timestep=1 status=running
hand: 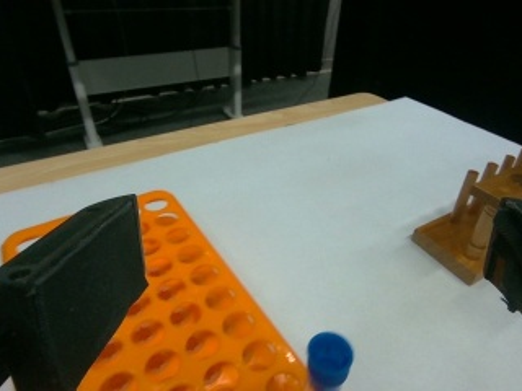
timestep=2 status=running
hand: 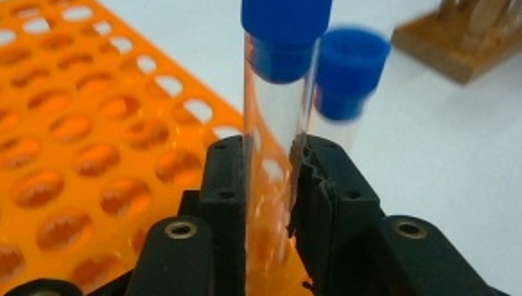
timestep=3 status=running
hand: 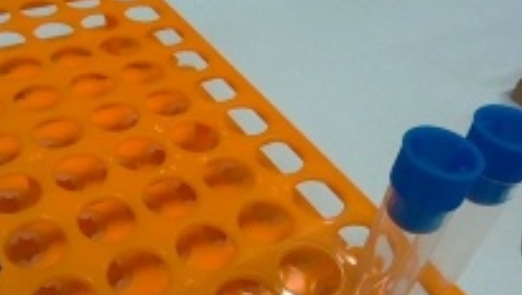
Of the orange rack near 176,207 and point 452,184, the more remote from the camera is the orange rack near 176,207.
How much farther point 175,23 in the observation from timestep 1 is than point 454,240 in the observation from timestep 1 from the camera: 162.1 centimeters.
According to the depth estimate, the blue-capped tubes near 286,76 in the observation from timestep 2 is 6.5 centimeters from the camera.
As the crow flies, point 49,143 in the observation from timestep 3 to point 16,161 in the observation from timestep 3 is 1.5 centimeters.
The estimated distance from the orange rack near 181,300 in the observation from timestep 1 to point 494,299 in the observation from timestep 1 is 25.3 centimeters.
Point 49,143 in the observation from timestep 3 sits 19.3 centimeters from the camera.
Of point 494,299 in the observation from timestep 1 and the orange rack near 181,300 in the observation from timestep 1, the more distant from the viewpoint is point 494,299 in the observation from timestep 1.
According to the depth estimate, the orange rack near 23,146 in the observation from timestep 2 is 14.8 centimeters from the camera.
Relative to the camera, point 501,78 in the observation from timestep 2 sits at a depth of 29.8 centimeters.
